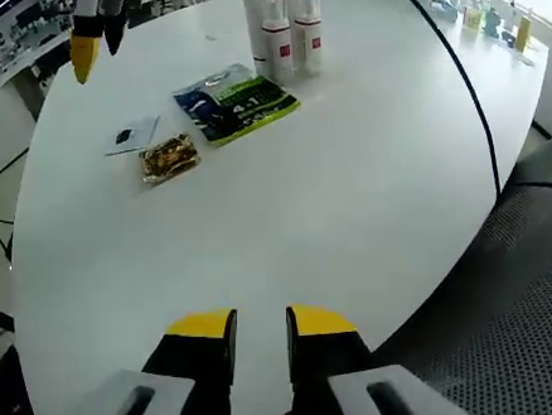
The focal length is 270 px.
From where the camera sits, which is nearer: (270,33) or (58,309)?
(58,309)

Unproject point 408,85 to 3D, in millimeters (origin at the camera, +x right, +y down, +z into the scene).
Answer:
(196, -171, 321)

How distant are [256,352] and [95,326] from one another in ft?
0.436

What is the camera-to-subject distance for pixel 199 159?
0.261 meters

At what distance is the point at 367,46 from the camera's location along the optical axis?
40.8 centimetres

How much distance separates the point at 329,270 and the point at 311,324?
0.096 metres

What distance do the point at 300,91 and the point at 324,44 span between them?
0.603 feet

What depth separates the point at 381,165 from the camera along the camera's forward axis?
0.781 feet

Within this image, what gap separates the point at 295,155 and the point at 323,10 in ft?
1.960

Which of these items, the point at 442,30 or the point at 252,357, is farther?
the point at 442,30

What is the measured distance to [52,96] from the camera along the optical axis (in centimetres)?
46.8

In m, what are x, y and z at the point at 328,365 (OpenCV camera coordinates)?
(0.017, 0.049, 0.071)

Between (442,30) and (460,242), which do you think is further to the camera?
(442,30)

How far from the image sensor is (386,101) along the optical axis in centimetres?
29.9

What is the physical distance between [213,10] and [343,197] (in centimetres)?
83.7

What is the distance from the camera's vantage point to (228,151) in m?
0.265

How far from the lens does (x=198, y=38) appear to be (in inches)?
19.74

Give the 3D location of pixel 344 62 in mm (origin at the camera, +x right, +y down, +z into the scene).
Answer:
(113, -226, 366)

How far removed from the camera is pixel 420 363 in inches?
5.40

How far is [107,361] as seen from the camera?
0.484ft

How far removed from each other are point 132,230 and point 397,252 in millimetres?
225

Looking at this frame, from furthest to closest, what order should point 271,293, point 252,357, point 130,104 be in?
point 130,104
point 271,293
point 252,357

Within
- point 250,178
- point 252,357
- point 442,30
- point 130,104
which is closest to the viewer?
point 252,357
